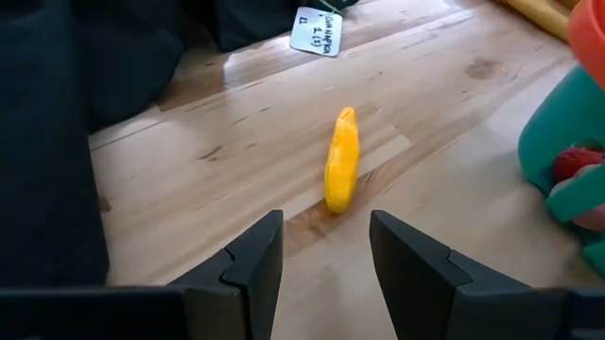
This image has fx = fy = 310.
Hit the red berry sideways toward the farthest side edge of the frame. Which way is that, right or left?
Left.
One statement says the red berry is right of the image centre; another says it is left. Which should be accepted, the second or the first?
The first.
